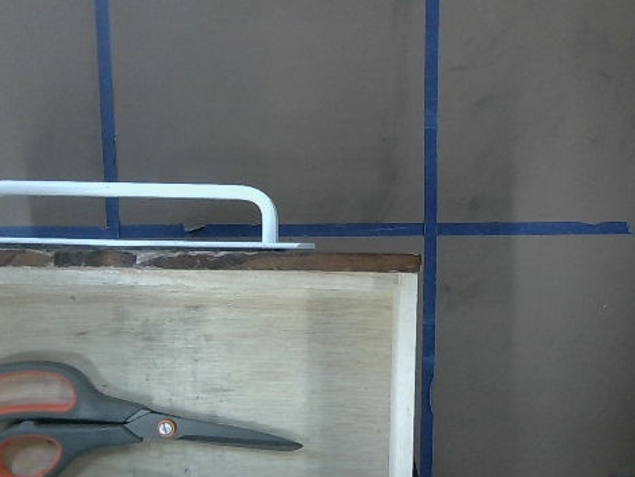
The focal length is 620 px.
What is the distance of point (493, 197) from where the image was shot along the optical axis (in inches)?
18.59

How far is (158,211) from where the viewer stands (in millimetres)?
492

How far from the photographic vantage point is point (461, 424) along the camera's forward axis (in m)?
0.493

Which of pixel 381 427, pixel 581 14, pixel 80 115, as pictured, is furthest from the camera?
pixel 80 115

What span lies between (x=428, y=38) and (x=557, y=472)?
360mm

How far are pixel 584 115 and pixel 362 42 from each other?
0.576 ft

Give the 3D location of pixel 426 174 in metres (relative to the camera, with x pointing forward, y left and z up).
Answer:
(0.474, -0.083, 0.049)

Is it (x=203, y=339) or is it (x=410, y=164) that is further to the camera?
(x=410, y=164)

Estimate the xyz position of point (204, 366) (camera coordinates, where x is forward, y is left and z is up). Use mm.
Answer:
(379, 67, -77)

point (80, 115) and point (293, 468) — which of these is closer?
point (293, 468)

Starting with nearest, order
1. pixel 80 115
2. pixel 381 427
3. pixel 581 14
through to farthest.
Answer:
pixel 381 427 < pixel 581 14 < pixel 80 115

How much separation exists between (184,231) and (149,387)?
14.6 centimetres

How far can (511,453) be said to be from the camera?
49.3 centimetres

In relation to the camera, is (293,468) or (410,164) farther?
(410,164)

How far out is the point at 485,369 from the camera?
48.7 cm

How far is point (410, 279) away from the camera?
0.318 metres

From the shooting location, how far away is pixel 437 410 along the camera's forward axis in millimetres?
493

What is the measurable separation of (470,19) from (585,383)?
297mm

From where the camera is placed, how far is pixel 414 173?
0.474 metres

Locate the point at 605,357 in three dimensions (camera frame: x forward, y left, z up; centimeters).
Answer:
(48.0, -23.0, -9.5)

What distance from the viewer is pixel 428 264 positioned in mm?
481

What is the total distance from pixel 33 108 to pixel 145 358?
0.229 m

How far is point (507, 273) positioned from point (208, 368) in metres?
0.240
